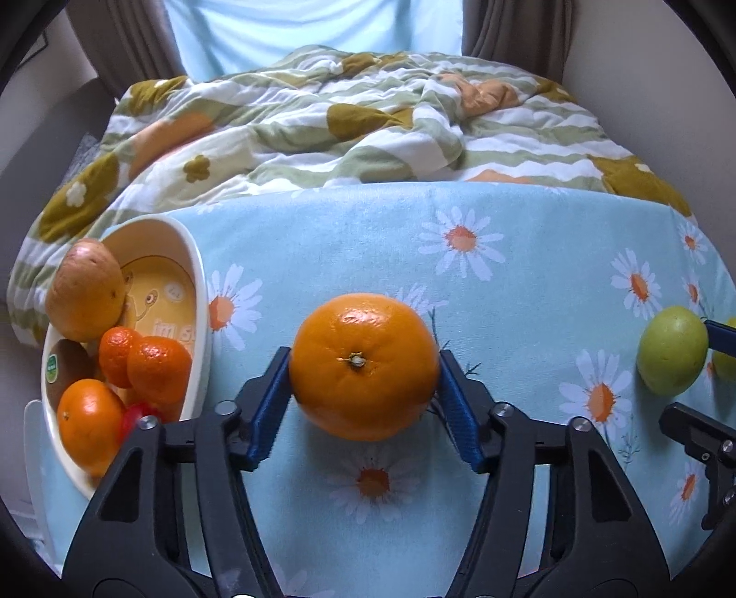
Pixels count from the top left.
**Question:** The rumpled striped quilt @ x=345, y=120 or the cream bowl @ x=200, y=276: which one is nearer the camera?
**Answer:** the cream bowl

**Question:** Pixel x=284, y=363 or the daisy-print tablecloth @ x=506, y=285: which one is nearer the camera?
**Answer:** pixel x=284, y=363

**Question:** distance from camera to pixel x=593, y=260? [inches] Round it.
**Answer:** 6 in

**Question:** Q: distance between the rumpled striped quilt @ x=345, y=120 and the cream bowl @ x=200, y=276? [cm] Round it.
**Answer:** 49 cm

